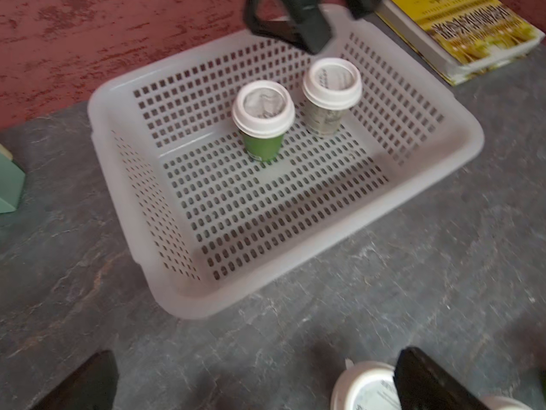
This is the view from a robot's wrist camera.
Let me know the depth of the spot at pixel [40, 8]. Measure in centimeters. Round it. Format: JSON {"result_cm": 34}
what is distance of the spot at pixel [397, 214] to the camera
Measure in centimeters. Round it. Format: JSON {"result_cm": 38}
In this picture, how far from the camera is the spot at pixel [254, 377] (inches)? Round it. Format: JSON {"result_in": 11}
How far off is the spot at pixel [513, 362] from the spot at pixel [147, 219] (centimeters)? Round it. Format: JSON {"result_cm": 38}
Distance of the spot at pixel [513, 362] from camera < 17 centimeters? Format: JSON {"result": false}
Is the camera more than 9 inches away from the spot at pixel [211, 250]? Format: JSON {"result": true}
